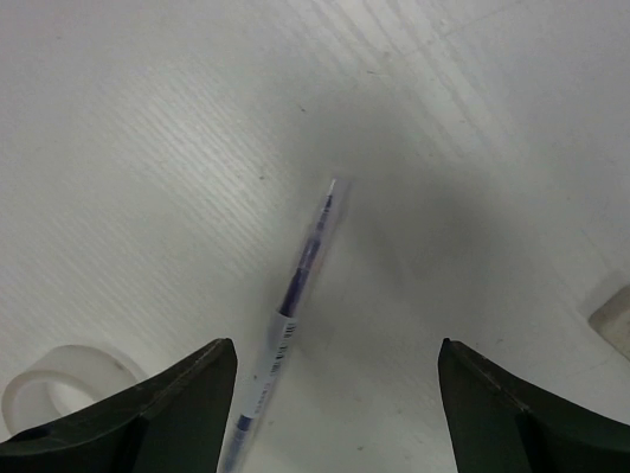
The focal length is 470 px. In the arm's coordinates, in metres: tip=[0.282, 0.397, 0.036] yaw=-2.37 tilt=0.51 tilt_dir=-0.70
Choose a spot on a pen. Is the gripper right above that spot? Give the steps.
Pen: at (294, 286)
Where the gripper would land: (339, 312)
Gap right in the picture ≈ -0.016 m
Gap up in the picture ≈ 0.010 m
Picture right, in the arm's axes = (cos(yaw), sin(yaw)) = (cos(-2.37), sin(-2.37)) = (-0.717, -0.697)
Picture up, in the arm's axes = (-sin(yaw), cos(yaw)) = (0.697, -0.717)
Move = gap right × picture right + gap up × picture up = -0.016 × (-0.717, -0.697) + 0.010 × (0.697, -0.717) = (0.018, 0.004) m
New position = tip + move = (0.282, 0.397) + (0.018, 0.004) = (0.300, 0.401) m
Distance to move = √(0.018² + 0.004²) = 0.018 m
Lined up (within 0.02 m)? 0.018 < 0.02, so yes
